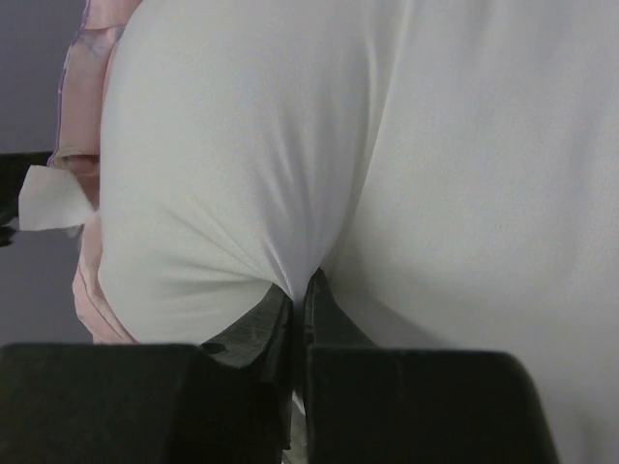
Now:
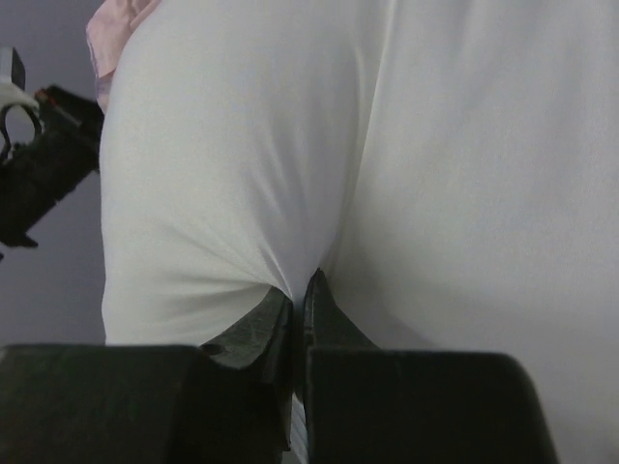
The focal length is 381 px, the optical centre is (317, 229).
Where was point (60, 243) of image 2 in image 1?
out of view
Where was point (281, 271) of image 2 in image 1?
moved
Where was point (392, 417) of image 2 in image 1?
on the gripper
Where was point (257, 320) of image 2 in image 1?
on the gripper
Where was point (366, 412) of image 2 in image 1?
on the gripper
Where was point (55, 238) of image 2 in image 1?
out of view
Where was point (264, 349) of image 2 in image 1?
on the gripper
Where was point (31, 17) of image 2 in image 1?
out of view
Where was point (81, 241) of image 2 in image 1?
out of view
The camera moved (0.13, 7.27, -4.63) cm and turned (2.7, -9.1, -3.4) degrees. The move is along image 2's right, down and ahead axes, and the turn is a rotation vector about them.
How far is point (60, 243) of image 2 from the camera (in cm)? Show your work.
In image 1: out of view, so can't triangulate
Estimated depth ≈ 67.3 cm
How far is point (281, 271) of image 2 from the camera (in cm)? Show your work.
In image 1: it moved, so can't triangulate
Estimated depth ≈ 12.8 cm
